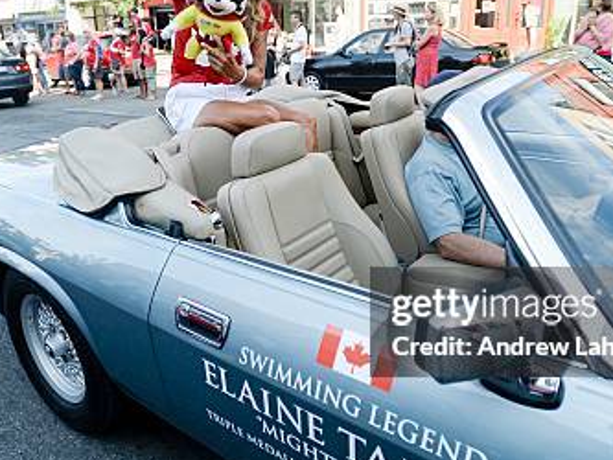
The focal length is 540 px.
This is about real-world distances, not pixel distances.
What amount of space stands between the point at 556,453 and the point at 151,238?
4.34ft

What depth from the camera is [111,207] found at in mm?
1978

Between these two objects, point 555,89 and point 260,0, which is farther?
point 260,0

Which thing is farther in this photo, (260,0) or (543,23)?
(543,23)

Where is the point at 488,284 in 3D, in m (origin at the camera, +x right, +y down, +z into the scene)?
(0.55, 0.16, 1.72)

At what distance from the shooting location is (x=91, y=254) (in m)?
1.95

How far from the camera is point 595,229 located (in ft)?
4.56

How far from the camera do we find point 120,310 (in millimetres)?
1845

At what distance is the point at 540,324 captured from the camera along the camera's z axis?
1.20 meters

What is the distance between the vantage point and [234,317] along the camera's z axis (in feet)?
5.14

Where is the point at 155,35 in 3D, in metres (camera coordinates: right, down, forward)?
(-5.73, -7.34, 19.78)

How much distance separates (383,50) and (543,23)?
6944 millimetres

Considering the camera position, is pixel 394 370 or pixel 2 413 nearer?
pixel 394 370

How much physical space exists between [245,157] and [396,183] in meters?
0.87

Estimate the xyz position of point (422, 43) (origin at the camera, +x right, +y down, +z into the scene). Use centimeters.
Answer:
(190, -311, 900)

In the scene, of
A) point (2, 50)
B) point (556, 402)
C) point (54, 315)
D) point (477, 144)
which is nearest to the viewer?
point (556, 402)

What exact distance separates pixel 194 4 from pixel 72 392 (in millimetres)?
1941

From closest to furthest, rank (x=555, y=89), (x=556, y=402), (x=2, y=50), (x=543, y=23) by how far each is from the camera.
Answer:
(x=556, y=402), (x=555, y=89), (x=2, y=50), (x=543, y=23)

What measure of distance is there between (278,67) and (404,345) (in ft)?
40.4

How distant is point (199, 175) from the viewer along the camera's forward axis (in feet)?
7.94

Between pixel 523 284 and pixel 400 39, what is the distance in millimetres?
8886

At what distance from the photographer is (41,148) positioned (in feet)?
10.3

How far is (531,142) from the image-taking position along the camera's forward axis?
1.57 meters
